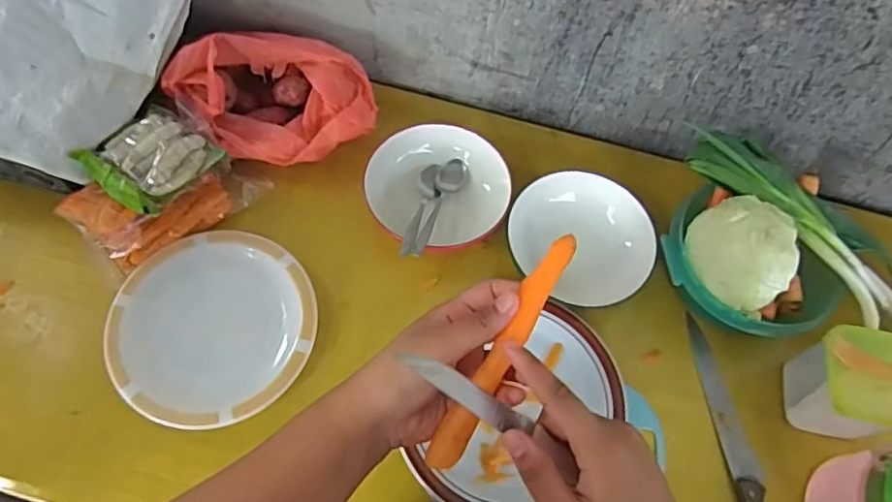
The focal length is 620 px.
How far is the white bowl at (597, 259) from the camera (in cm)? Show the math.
Edge pixels: (507, 238), (657, 238)
Real span ≈ 17.5 cm
Span in pixels = 657 - 507 = 150 px
Distance from the camera = focal length * real span / span in pixels = 620 * 17.5 / 150 = 72.3 cm
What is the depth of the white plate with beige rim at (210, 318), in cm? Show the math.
Edge pixels: (103, 330), (317, 330)
Real span ≈ 23.2 cm
Span in pixels = 317 - 103 = 214 px
Distance from the camera = focal length * real span / span in pixels = 620 * 23.2 / 214 = 67.2 cm
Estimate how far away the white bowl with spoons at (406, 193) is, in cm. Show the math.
Edge pixels: (362, 187), (512, 187)
Real span ≈ 18.0 cm
Span in pixels = 512 - 362 = 150 px
Distance from the camera = focal length * real span / span in pixels = 620 * 18.0 / 150 = 74.4 cm
